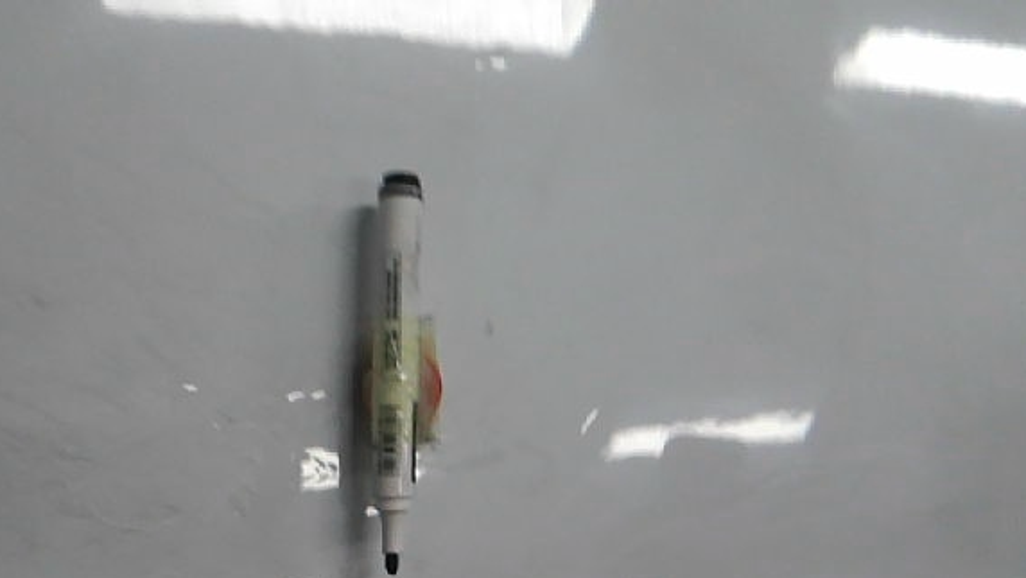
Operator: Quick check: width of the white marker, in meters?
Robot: Approx. 0.016 m
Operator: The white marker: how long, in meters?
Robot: Approx. 0.136 m
